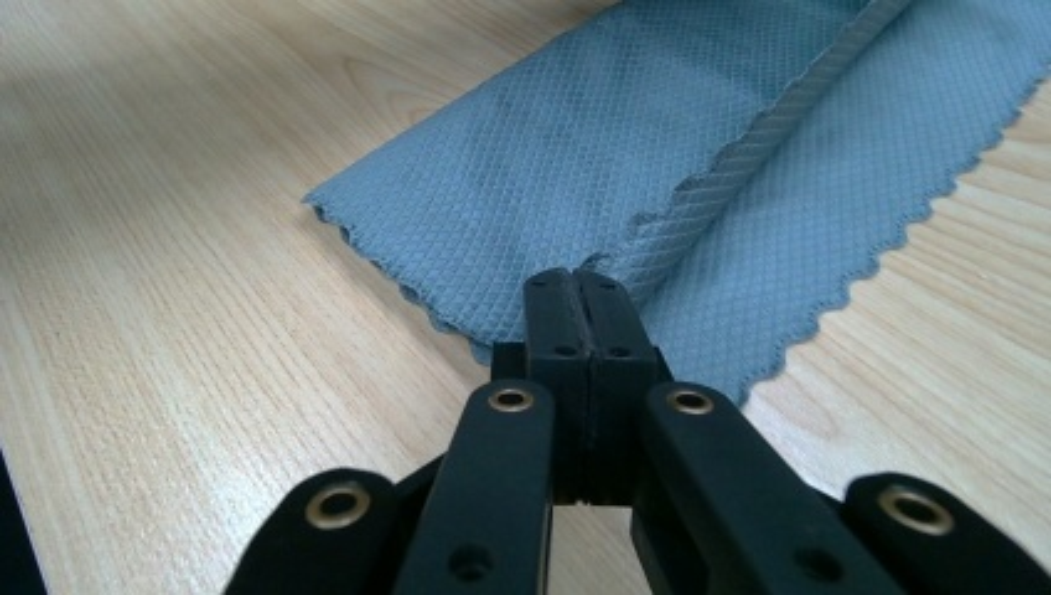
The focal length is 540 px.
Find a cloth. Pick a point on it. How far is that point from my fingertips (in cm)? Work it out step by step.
Where the fingertips would meet: pixel (567, 328), depth ≈ 11.2 cm
Cloth: pixel (635, 159), depth ≈ 15.9 cm
Forward = object depth − fingertip depth = 15.9 − 11.2 = 4.7 cm
Right of the fingertips ≈ 2.4 cm
Down from the fingertips ≈ -4.7 cm
Total distance = √(forward² + right² + down²) = √(4.7² + 2.4² + (-4.7)²) = 7.1 cm
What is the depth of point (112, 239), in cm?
15.8
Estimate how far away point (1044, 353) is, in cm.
11.9
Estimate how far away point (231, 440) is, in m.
0.120
